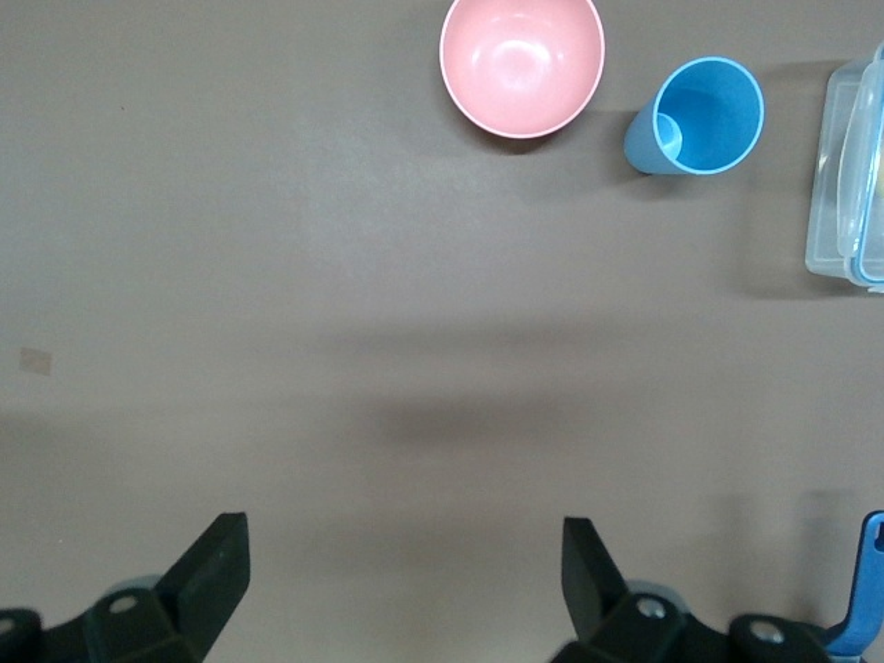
> From the jaws, how far left or right is the bowl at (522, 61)?
A. 8.2cm left
B. 8.2cm right
B
> How much more must the gripper move forward for its fingers to be level with the bowl?
A. 33.9cm
B. 19.1cm
C. 59.9cm
A
